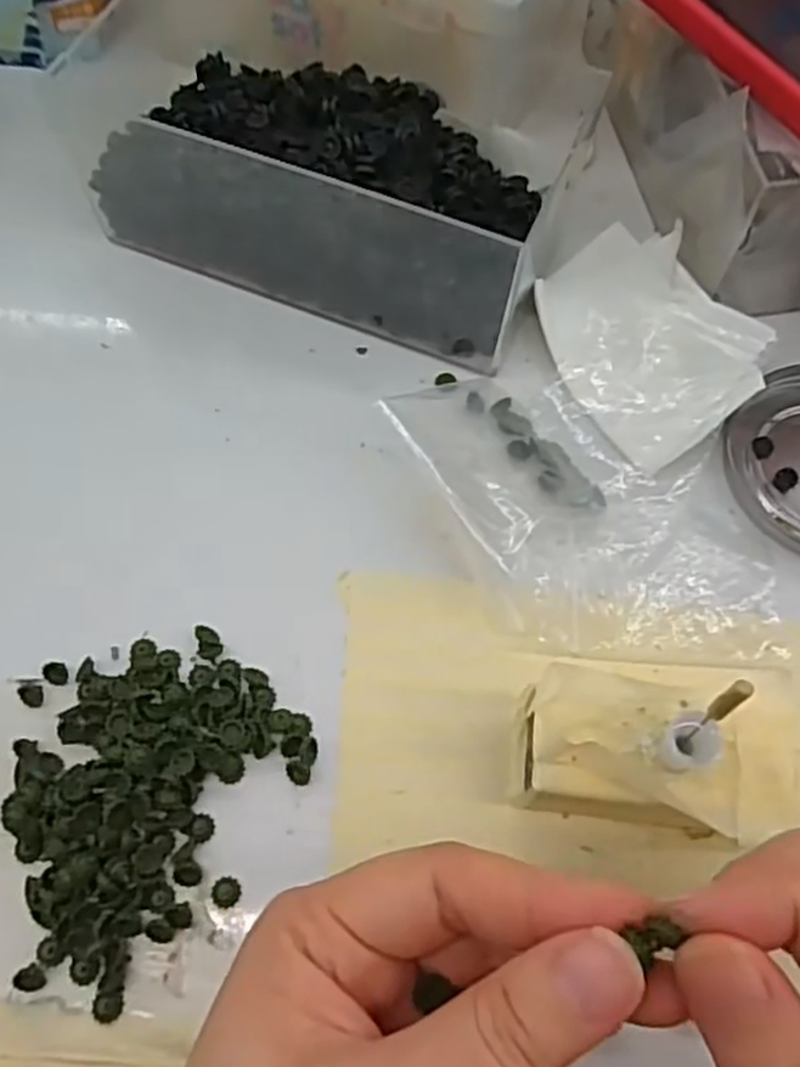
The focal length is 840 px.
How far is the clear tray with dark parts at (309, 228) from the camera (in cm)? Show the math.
Endpoints: (93, 170), (515, 310)
True size ≈ 17.1 cm
Size in the image = sqrt((515 - 93)^2 + (310 - 170)^2) = 445 px
Depth = focal length * true size / size in the image = 840 * 17.1 / 445 = 32.3 cm
